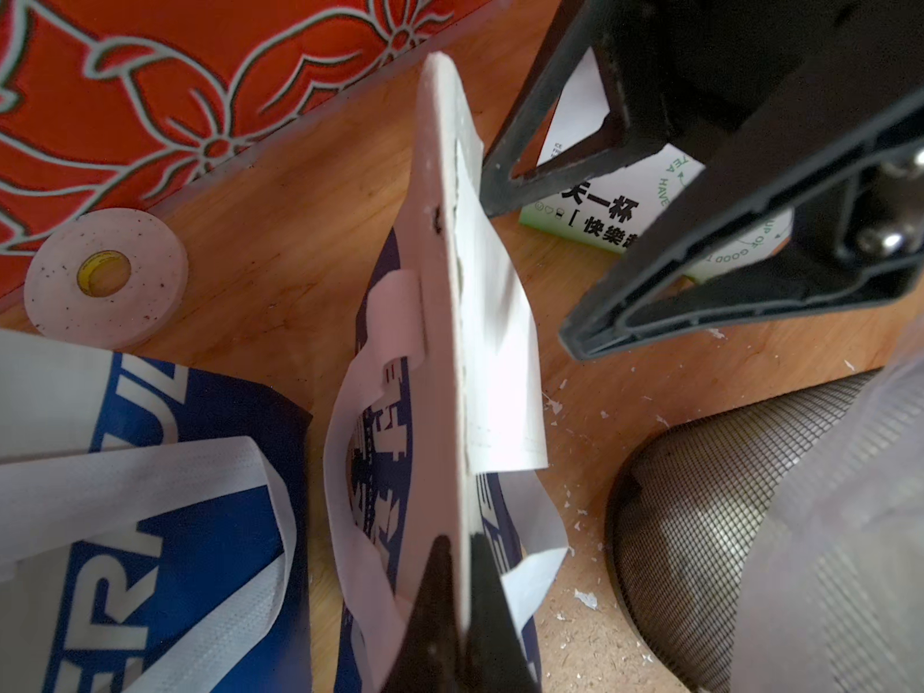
Input: For the tape roll at (110, 237), what's the left/right correction for the gripper? Answer in a sentence.
Output: The off-center distance of the tape roll at (110, 237) from the gripper centerline is 30.7 cm left.
Input: Exercise: find the lateral displacement from the fingertips to the white-and-blue bag at (103, 477). Answer in a sentence.
Output: The arm's lateral step to align the jaws with the white-and-blue bag at (103, 477) is 12.0 cm left.
Input: What forward distance along the approach axis separates the fingertips from the tape roll at (110, 237)? Answer in a sentence.
Output: Ignoring sideways offset, the tape roll at (110, 237) is ahead of the fingertips along the gripper's pointing direction by 27.6 cm.
Input: Forward gap along the approach axis between gripper tips and the white-and-blue bag at (103, 477)? Answer in a sentence.
Output: The approach-axis offset between the TCP and the white-and-blue bag at (103, 477) is 3.3 cm.
